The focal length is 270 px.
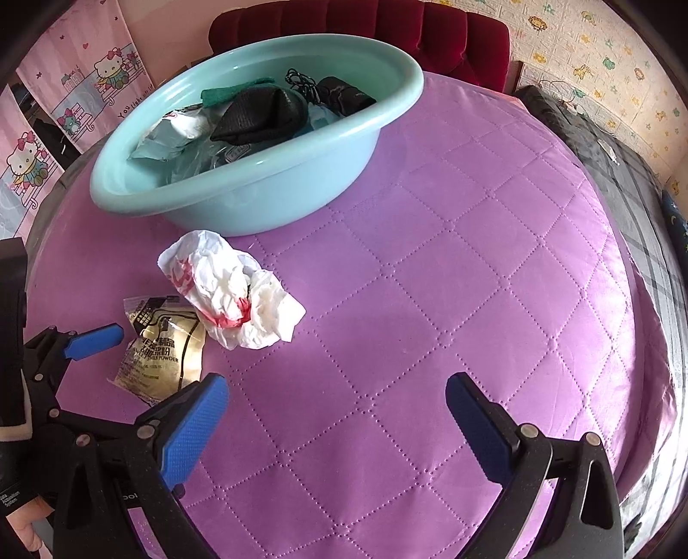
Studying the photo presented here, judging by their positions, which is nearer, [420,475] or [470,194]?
[420,475]

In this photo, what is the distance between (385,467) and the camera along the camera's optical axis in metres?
0.13

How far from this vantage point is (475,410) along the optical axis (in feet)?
0.27

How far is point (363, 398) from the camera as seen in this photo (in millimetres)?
144

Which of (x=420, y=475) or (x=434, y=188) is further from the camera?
(x=434, y=188)

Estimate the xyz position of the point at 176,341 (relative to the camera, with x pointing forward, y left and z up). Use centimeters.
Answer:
(14.9, 10.7, -2.9)

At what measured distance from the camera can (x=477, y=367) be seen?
0.14 meters

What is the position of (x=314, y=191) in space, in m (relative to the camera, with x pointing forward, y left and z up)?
(0.153, 0.015, 0.066)

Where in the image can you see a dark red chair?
(387, 26)

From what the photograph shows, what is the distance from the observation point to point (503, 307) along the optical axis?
152mm

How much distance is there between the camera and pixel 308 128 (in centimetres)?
15.4

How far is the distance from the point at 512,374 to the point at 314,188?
0.17 meters

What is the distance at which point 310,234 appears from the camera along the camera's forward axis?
0.19 meters

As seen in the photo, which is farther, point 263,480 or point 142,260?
point 142,260

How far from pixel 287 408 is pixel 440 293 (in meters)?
0.12

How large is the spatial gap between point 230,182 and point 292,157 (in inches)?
1.03

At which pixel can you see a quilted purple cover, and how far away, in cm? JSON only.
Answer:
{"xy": [430, 257], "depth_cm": 17.2}

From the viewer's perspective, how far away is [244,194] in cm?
12.3

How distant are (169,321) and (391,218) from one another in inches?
6.84
